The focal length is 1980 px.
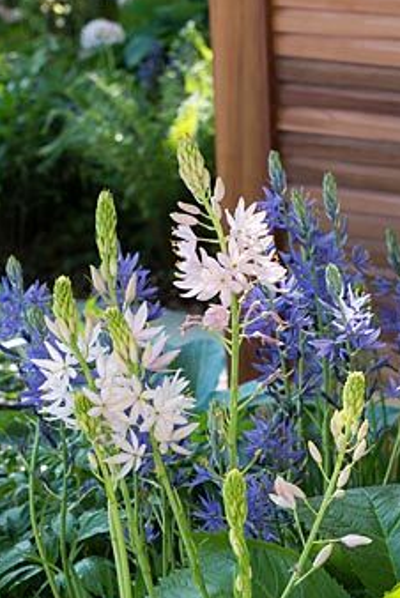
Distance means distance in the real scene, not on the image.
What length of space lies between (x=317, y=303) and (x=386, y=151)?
109cm

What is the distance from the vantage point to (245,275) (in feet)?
5.97

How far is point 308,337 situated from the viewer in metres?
2.36

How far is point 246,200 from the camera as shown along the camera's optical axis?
142 inches

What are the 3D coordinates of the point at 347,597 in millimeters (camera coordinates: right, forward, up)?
(151, 2013, -305)

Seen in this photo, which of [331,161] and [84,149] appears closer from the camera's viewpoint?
[331,161]

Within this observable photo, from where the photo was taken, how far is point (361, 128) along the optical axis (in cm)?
351

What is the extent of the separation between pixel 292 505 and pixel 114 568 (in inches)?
28.3

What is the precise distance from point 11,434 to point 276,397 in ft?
2.45

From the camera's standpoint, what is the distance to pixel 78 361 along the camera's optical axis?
1.75m

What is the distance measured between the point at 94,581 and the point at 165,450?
0.61 meters

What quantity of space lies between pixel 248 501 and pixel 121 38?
4.14m

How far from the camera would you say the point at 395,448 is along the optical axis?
7.49 ft

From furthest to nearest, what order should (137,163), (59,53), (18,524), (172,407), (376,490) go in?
(59,53) → (137,163) → (18,524) → (376,490) → (172,407)

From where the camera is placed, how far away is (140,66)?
257 inches

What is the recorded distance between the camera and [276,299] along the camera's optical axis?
2202 millimetres

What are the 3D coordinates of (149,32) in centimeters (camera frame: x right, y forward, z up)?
(-17, 676, 90)

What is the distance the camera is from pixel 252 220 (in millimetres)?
1757

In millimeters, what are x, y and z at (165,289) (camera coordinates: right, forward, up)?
(-97, 5610, 27)

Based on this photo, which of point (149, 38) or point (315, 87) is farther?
point (149, 38)

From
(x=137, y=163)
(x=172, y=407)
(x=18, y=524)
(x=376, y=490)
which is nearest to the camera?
(x=172, y=407)

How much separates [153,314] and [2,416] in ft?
2.78

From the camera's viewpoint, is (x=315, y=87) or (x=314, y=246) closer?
(x=314, y=246)
